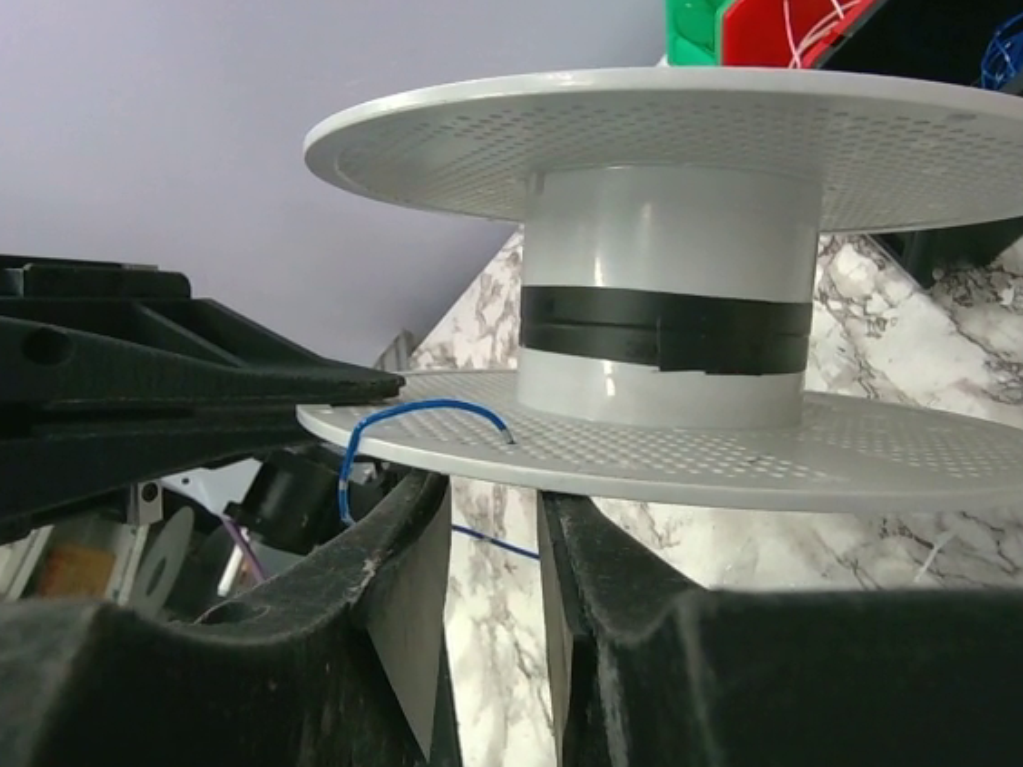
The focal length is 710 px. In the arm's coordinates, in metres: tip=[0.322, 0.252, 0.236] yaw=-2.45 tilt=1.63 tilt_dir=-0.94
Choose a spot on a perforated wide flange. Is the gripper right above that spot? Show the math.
Perforated wide flange: at (858, 456)
Spot straight below the gripper: (491, 471)
Error right in the picture: about 0.060 m
Error up in the picture: about -0.009 m, after correcting for the viewing angle (in raw pixels, the point is above the landing spot)
Picture right, in the arm's axes = (cos(yaw), sin(yaw)) = (cos(-2.45), sin(-2.45)) = (-0.770, -0.638)
Picture up, in the arm's axes = (-sin(yaw), cos(yaw)) = (0.638, -0.770)
Move = error right * picture right + error up * picture up = 0.060 * (-0.770, -0.638) + (-0.009) * (0.638, -0.770) = (-0.052, -0.031) m
Goal = tip + move = (0.322, 0.252) + (-0.052, -0.031) = (0.270, 0.221) m
Distance to move = sqrt((-0.052)^2 + (-0.031)^2) = 0.061 m
Lined up (within 0.02 m)? 0.061 >= 0.02, so no
